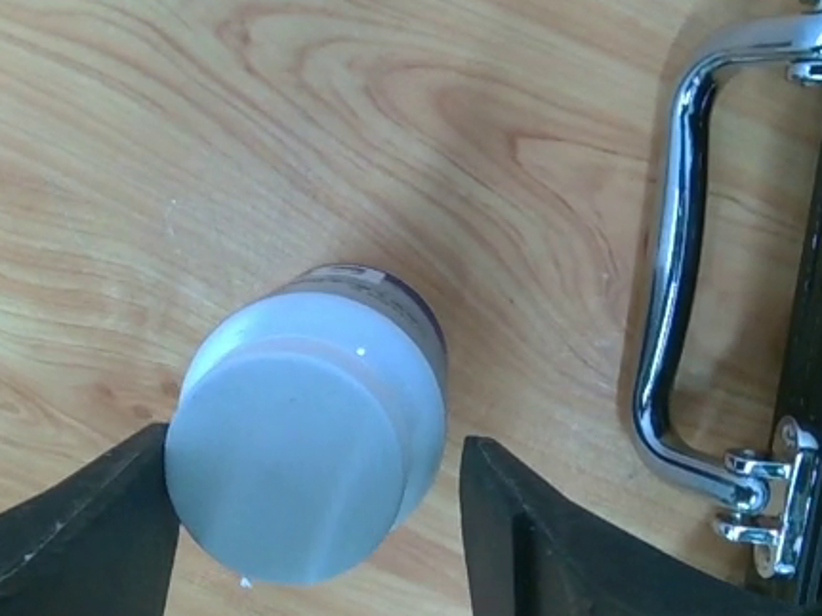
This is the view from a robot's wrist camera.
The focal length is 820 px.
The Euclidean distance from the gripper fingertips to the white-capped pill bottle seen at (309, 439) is 0.024 m.
